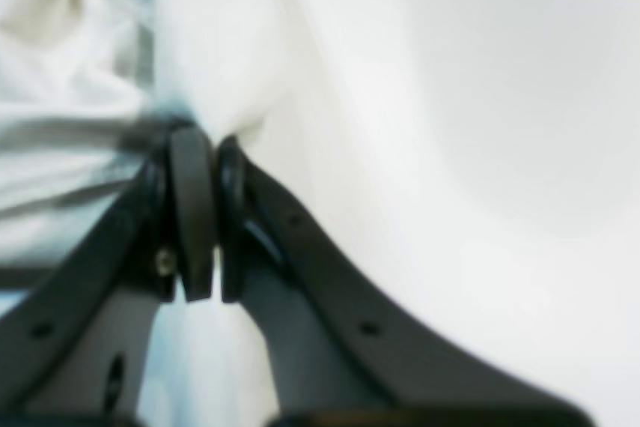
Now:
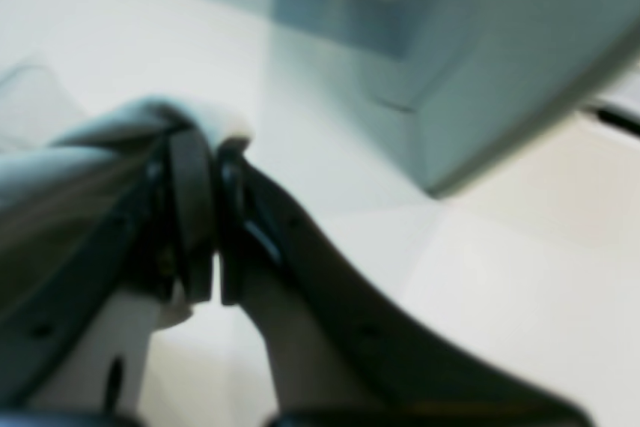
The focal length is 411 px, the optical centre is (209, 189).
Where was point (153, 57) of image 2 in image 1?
out of view
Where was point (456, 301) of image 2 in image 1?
out of view
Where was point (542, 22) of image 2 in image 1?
out of view
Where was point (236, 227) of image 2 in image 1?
on the gripper
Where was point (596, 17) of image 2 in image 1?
out of view
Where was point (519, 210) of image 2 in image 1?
out of view
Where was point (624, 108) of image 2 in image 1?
out of view
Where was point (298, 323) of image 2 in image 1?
on the gripper
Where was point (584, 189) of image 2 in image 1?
out of view
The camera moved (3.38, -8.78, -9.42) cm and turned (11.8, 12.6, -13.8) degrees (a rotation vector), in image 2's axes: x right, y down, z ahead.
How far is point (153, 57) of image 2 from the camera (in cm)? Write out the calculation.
Match in image 1: out of view, so can't triangulate
Depth ≈ 36.6 cm
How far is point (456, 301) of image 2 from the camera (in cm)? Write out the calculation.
Match in image 1: out of view, so can't triangulate
Depth ≈ 31.7 cm
